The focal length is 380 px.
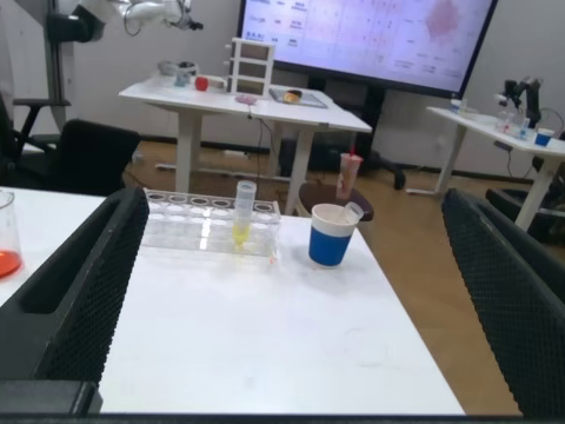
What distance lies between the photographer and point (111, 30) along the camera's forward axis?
3.02 meters

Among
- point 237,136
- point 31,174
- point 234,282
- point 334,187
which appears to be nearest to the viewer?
point 234,282

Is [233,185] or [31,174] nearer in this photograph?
[31,174]

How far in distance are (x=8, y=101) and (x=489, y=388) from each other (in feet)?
12.33

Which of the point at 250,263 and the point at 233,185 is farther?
the point at 233,185

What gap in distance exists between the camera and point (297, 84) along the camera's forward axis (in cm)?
321.0

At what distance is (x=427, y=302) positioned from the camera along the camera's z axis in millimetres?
1866

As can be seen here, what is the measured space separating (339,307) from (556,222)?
2.78 meters

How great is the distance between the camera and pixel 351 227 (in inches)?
24.33

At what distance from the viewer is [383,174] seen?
139.12 inches

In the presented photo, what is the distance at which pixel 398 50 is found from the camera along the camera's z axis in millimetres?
3006

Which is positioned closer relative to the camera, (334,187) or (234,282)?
(234,282)

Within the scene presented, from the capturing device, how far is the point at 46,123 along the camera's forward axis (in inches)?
82.71

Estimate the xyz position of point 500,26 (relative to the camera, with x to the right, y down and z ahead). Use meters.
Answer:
(1.819, -1.545, 3.249)

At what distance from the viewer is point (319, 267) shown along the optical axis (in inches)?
25.64

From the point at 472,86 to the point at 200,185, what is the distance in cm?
254.5

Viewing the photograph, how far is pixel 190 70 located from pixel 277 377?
2400mm

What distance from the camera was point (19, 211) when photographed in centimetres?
65.4

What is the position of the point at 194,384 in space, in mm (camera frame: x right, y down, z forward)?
(-95, 187, 408)

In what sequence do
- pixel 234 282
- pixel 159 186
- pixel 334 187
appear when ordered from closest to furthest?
pixel 234 282, pixel 334 187, pixel 159 186

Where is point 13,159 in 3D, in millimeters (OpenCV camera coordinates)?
(-865, -169, 1186)

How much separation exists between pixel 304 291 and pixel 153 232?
0.26 m

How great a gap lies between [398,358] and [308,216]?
1.05 meters
